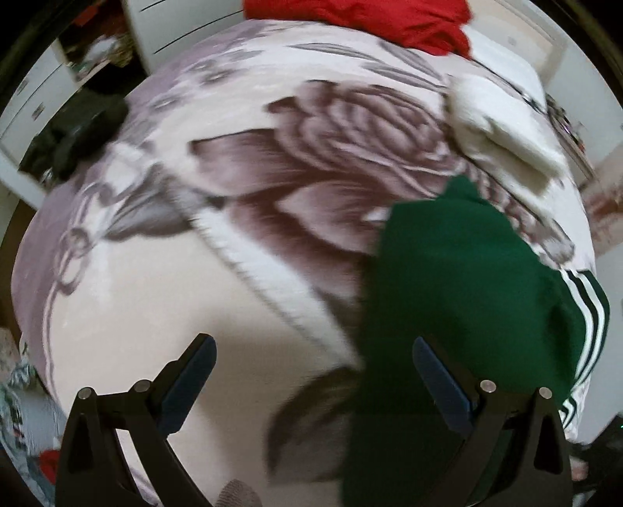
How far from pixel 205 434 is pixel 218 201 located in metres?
0.258

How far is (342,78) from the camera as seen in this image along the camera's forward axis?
366 mm

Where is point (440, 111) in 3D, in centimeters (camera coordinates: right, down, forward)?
(27.4, -33.0, 38.0)

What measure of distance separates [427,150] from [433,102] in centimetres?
20.5

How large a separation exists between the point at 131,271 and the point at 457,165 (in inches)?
19.74

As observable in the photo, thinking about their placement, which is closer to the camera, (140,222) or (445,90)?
(140,222)

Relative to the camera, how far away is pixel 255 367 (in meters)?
0.212

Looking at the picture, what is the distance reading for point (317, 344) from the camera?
0.223 m

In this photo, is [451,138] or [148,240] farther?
[451,138]

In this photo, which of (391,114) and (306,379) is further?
(391,114)

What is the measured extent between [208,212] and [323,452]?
10.59 inches

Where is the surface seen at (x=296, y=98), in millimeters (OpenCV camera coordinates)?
(-23, -280, 331)

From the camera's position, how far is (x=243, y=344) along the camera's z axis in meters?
0.218

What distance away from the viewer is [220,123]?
12.12 inches

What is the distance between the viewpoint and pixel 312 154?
29.0 cm

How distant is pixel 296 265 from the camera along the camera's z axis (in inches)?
9.55

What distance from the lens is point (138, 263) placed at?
23.7 centimetres
